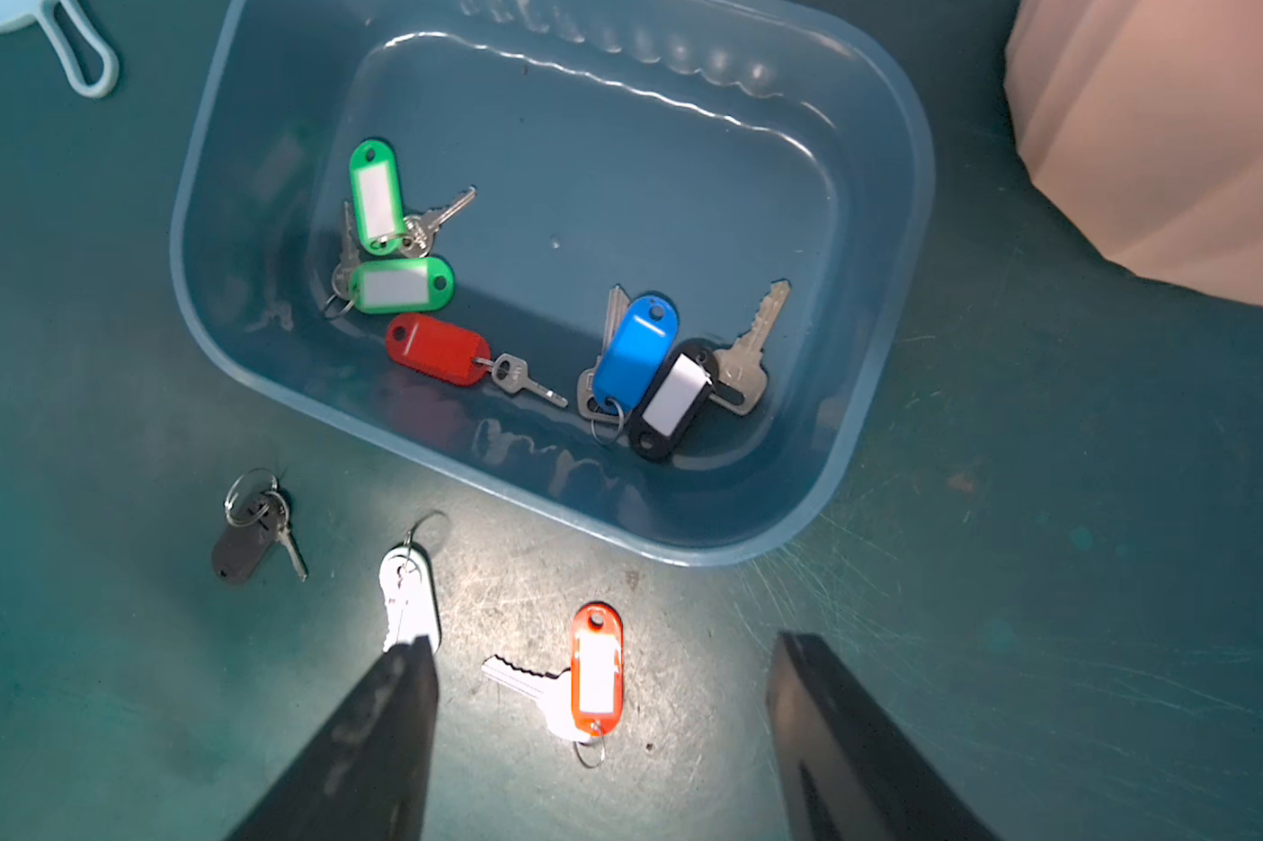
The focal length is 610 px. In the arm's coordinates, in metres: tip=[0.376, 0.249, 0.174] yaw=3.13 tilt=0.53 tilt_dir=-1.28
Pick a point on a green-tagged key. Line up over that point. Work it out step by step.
Green-tagged key: at (388, 285)
Spot straight below the gripper: (656, 540)
Gap right in the picture ≈ -0.123 m
Gap up in the picture ≈ 0.086 m
Picture right, in the arm's axes = (cos(yaw), sin(yaw)) = (cos(3.13), sin(3.13)) = (-1.000, 0.012)
Picture up, in the arm's axes = (-sin(yaw), cos(yaw)) = (-0.012, -1.000)
Move = gap right * picture right + gap up * picture up = -0.123 * (-1.000, 0.012) + 0.086 * (-0.012, -1.000) = (0.122, -0.087) m
Target = tip + move = (0.376, 0.249) + (0.122, -0.087) = (0.498, 0.162) m
Length of the move = sqrt(0.122^2 + (-0.087)^2) = 0.150 m
Lined up before the move (within 0.02 m)? 0.150 >= 0.02, so no
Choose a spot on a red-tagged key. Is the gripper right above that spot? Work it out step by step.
Red-tagged key: at (431, 344)
Spot straight below the gripper: (656, 540)
Gap right in the picture ≈ -0.102 m
Gap up in the picture ≈ 0.061 m
Picture right, in the arm's axes = (cos(yaw), sin(yaw)) = (cos(3.13), sin(3.13)) = (-1.000, 0.012)
Picture up, in the arm's axes = (-sin(yaw), cos(yaw)) = (-0.012, -1.000)
Move = gap right * picture right + gap up * picture up = -0.102 * (-1.000, 0.012) + 0.061 * (-0.012, -1.000) = (0.101, -0.062) m
Target = tip + move = (0.376, 0.249) + (0.101, -0.062) = (0.477, 0.187) m
Length of the move = sqrt(0.101^2 + (-0.062)^2) = 0.119 m
Lined up (within 0.02 m)? 0.119 >= 0.02, so no
